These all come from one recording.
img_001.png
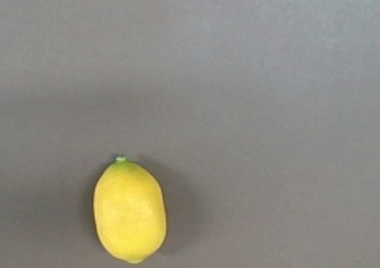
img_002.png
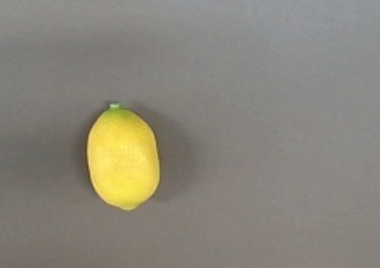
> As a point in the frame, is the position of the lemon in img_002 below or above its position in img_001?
above
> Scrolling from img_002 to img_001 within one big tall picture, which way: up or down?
up
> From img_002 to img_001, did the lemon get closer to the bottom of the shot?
yes
